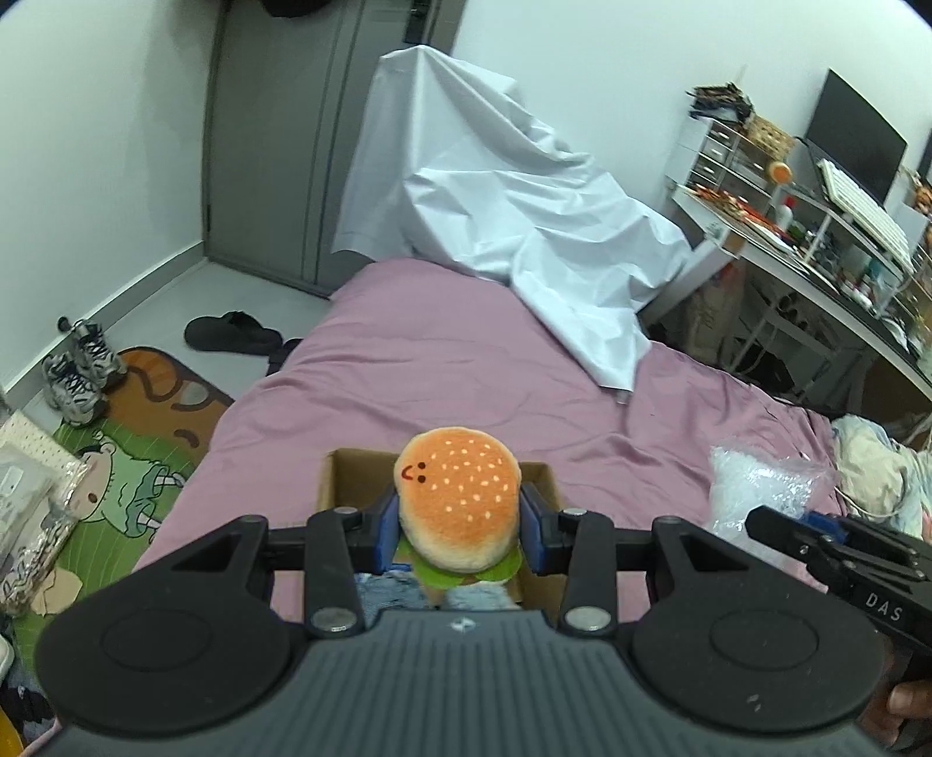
### Need the farther of the cardboard box at pixel [354, 477] and the pink bedsheet at pixel [419, 345] from the camera.
pink bedsheet

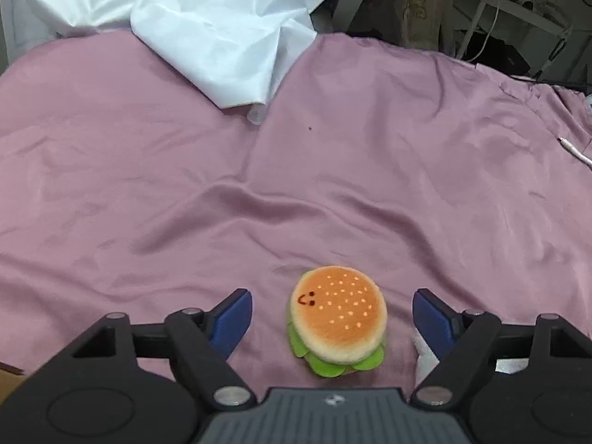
### Need the farther of the pink bedsheet at pixel [114, 192] and the burger plush at pixel [338, 309] from the camera.
pink bedsheet

